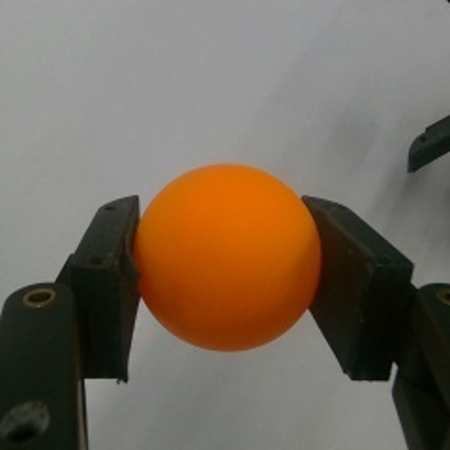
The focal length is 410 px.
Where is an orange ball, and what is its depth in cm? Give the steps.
Pixel: (225, 242)
Edge pixels: (135, 257), (319, 257)
Size in pixels = 319 - 135 = 184 px
Real size ≈ 4.1 cm
Distance from the camera = focal length × real size / size in pixels = 410 × 4.1 / 184 = 9.1 cm
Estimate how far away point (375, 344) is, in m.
0.079
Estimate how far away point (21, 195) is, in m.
0.204
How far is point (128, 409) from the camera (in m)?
0.181
